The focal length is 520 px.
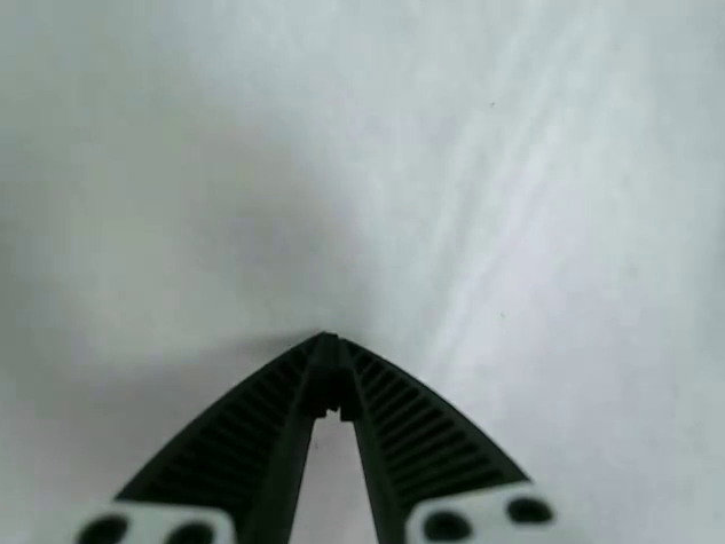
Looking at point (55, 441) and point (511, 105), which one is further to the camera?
point (55, 441)

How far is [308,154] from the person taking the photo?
0.11 meters

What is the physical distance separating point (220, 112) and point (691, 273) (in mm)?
108

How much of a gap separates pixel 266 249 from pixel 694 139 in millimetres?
94

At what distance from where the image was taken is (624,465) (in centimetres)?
12.8

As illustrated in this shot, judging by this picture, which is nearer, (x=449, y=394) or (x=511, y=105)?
(x=511, y=105)

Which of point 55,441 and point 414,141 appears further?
point 55,441

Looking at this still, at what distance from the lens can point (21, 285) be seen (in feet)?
0.42

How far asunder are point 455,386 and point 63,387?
0.10 m

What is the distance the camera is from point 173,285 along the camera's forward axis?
0.407 ft

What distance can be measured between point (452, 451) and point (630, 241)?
2.43 inches

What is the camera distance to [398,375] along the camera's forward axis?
0.355ft

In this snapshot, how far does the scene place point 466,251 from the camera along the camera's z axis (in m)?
0.12

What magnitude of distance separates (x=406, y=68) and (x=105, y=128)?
0.218ft

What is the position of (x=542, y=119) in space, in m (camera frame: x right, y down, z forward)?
(0.037, -0.031, 0.107)

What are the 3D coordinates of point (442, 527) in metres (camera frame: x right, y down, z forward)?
(0.012, 0.037, 0.075)

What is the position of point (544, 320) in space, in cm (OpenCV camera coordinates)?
(4.2, 1.1, 11.9)

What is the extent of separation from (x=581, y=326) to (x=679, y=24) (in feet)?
0.21

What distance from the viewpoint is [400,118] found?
0.11 m

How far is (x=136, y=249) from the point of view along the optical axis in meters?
0.12

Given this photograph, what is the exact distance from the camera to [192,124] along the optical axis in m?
0.11
